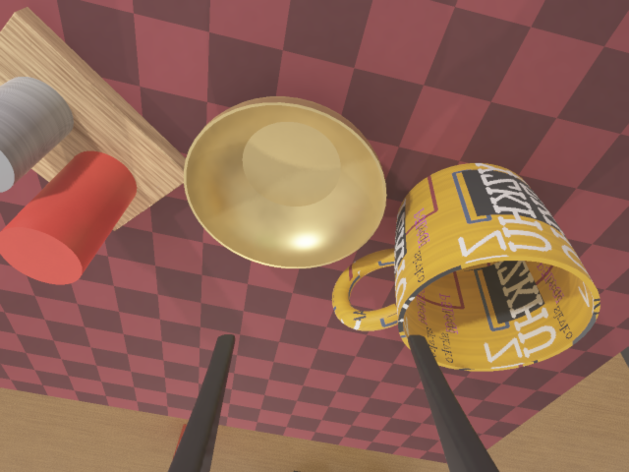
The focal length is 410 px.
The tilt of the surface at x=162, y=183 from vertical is 90 degrees.
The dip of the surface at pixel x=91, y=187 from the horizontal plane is 90 degrees.
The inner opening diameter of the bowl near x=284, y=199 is 9.3 centimetres.
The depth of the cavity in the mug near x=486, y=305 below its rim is 6.4 centimetres.
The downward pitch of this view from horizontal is 48 degrees.
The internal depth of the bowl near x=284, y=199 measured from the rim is 2.7 centimetres.
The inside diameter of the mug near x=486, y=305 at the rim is 7.9 centimetres.
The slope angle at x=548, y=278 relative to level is 87 degrees.
